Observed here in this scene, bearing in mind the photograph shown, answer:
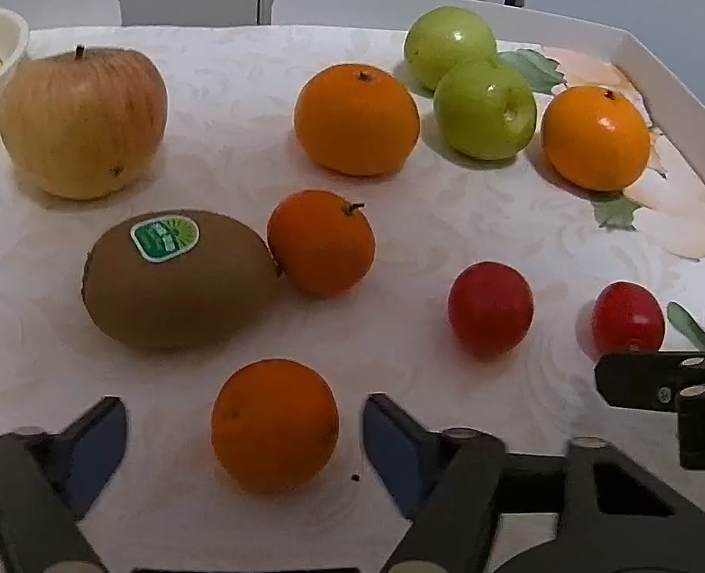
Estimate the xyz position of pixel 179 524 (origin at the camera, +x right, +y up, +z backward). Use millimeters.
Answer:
(-47, -68, -151)

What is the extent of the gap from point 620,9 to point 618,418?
1.378 ft

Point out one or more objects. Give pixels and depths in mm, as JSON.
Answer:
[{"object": "large yellow-red apple", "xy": [84, 123], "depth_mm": 197}, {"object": "kiwi", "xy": [180, 279], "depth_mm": 170}, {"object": "small mandarin", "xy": [274, 427], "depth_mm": 146}]

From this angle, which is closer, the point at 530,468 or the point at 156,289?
the point at 530,468

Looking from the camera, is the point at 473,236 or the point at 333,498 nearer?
the point at 333,498

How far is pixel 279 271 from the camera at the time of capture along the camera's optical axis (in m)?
0.207

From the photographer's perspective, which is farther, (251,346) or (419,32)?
(419,32)

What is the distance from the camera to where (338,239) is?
0.199 metres

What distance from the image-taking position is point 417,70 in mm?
325

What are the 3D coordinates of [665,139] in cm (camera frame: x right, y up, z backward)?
(21.9, 9.7, -35.2)

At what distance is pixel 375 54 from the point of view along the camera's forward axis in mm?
366

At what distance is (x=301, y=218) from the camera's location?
0.199m

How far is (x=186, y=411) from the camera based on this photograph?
17.6cm

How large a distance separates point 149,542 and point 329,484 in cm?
5.6

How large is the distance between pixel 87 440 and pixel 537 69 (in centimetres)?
38.7

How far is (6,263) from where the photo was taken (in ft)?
0.668

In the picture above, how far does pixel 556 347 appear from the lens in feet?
0.710

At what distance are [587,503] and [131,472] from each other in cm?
13.1
